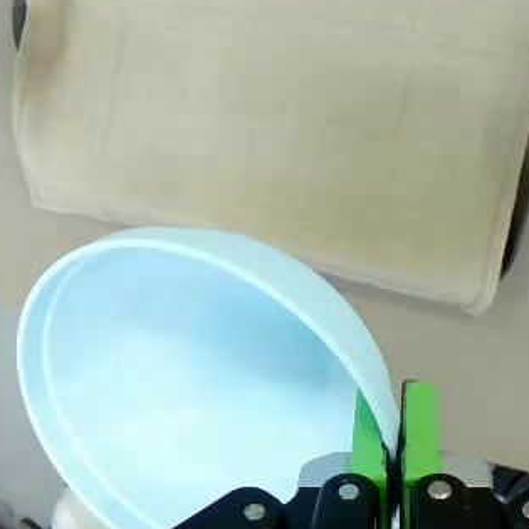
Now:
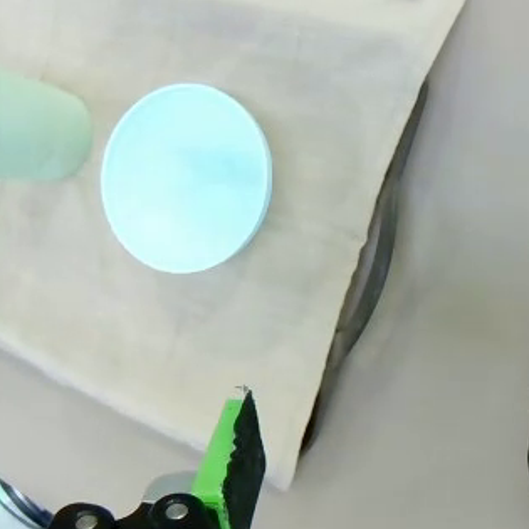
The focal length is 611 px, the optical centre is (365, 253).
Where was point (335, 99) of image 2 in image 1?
out of view
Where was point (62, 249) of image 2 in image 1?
[203, 108]
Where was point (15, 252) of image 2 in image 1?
[147, 122]
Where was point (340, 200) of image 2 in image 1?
[516, 17]
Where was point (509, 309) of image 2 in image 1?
out of view
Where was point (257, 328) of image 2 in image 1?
[440, 154]
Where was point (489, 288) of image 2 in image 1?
out of view
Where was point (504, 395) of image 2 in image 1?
out of view
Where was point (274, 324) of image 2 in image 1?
[458, 149]
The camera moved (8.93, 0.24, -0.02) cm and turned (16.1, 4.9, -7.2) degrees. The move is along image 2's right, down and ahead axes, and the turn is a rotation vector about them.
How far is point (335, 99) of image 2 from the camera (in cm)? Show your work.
Match in image 1: out of view, so can't triangulate
Estimated depth ≈ 38.9 cm
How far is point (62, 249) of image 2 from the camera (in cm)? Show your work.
Match in image 1: (203, 108)
Lens distortion: too large to triangulate
Estimated depth ≈ 46.0 cm
